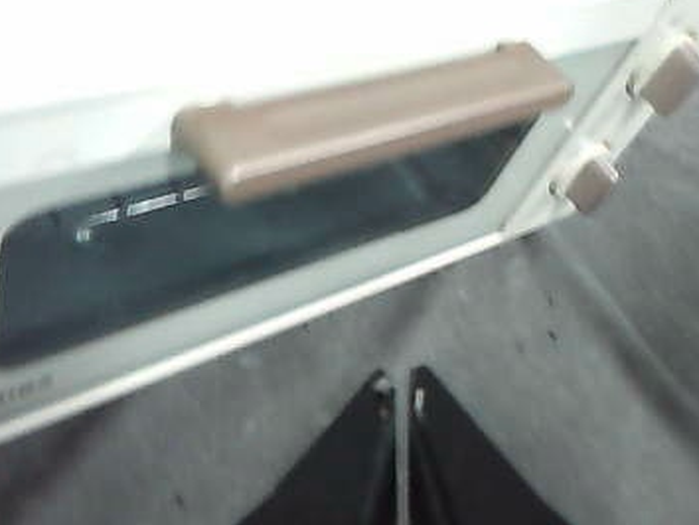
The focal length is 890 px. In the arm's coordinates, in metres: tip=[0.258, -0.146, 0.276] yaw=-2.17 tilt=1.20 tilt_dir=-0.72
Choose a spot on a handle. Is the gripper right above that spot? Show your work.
Handle: pixel (368, 121)
Where the gripper would land: below the picture
Offset right in the picture ~ 0.006 m
Offset up in the picture ~ 0.123 m
Picture right, in the arm's axes = (cos(yaw), sin(yaw)) = (cos(-2.17), sin(-2.17)) = (-0.564, -0.826)
Picture up, in the arm's axes = (-sin(yaw), cos(yaw)) = (0.826, -0.564)
Move = offset right * picture right + offset up * picture up = 0.006 * (-0.564, -0.826) + 0.123 * (0.826, -0.564) = (0.098, -0.074) m
Target = tip + move = (0.258, -0.146) + (0.098, -0.074) = (0.356, -0.220) m
Length of the move = sqrt(0.098**2 + (-0.074)**2) = 0.123 m
Lined up (within 0.02 m)? 0.123 >= 0.02, so no
